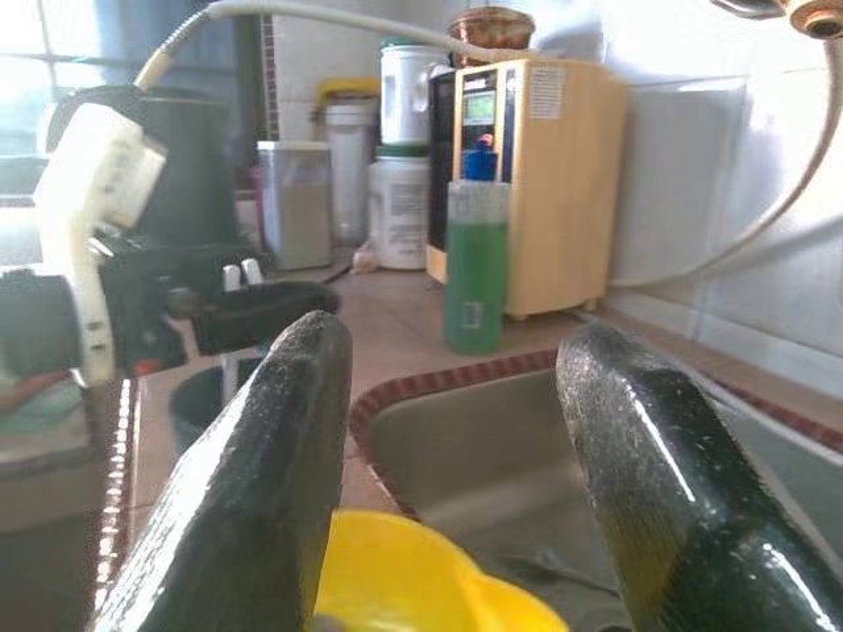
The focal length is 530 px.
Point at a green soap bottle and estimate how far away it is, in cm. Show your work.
Location: (478, 200)
Opposite edges: (446, 247), (506, 249)
Span in pixels = sqrt((506 - 446)^2 + (249 - 247)^2) = 60 px
Actual span: about 5.7 cm
Depth = focal length * actual span / span in pixels = 530 * 5.7 / 60 = 50.4 cm
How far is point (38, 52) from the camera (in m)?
0.987
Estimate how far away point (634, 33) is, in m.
0.611
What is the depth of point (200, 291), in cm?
26.1
